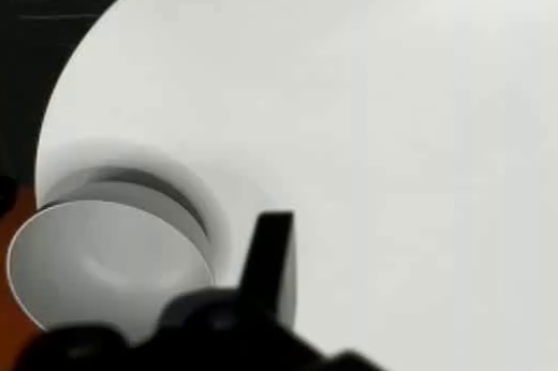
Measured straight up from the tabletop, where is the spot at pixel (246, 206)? 0mm
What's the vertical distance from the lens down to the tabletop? 552mm
